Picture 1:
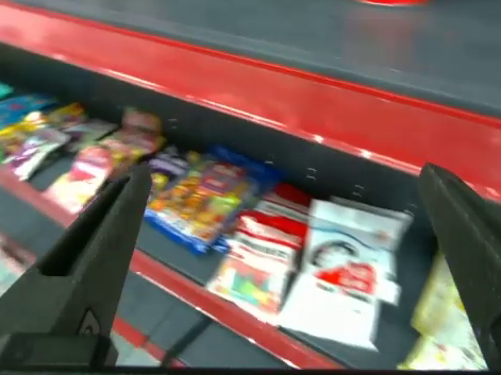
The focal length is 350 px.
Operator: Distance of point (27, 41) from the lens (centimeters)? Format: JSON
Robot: {"answer_cm": 36.3}
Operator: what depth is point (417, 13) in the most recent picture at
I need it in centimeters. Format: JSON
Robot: {"answer_cm": 30.7}
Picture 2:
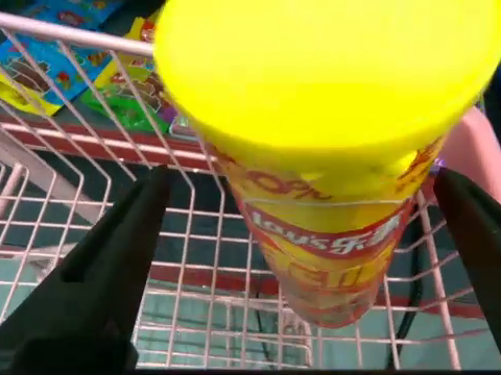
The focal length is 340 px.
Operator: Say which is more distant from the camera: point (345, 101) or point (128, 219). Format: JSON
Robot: {"answer": "point (128, 219)"}
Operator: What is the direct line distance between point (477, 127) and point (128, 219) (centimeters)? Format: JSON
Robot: {"answer_cm": 17.2}
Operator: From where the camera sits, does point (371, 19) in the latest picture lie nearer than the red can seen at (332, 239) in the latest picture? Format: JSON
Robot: {"answer": true}
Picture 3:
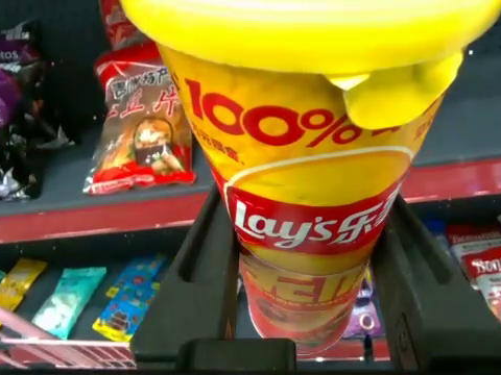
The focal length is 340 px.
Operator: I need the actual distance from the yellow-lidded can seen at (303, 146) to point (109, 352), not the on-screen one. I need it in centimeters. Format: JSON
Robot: {"answer_cm": 63.0}
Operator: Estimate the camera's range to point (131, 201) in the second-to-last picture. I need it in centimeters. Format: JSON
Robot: {"answer_cm": 11.2}
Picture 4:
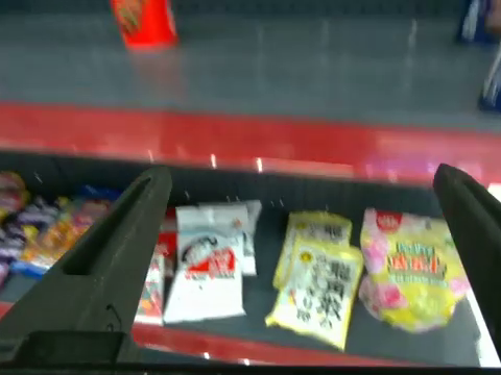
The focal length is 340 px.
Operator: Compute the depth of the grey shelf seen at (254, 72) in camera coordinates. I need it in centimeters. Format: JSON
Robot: {"answer_cm": 35.2}
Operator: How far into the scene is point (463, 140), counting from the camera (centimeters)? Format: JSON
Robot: {"answer_cm": 24.4}
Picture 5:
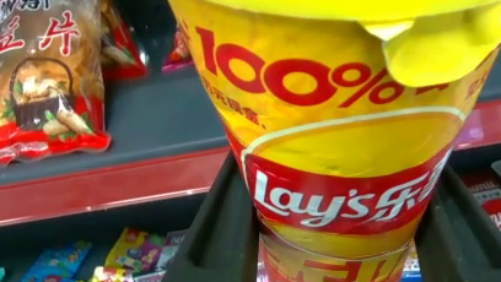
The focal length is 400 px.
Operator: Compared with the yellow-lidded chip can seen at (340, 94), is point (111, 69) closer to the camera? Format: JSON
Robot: {"answer": false}
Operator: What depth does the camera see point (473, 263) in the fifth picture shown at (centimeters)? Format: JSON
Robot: {"answer_cm": 7.1}
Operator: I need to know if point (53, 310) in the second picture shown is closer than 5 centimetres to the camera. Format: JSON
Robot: {"answer": false}
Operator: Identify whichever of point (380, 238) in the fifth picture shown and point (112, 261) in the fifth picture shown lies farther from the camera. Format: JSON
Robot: {"answer": "point (112, 261) in the fifth picture shown"}
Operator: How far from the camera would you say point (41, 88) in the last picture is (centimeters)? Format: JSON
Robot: {"answer_cm": 43.2}
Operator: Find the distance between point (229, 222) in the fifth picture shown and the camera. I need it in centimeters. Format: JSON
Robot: {"answer_cm": 8.8}
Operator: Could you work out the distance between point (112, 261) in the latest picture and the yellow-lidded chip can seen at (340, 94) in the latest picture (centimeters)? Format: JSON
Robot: {"answer_cm": 86.0}
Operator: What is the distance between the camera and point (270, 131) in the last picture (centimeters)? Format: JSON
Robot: {"answer_cm": 6.4}
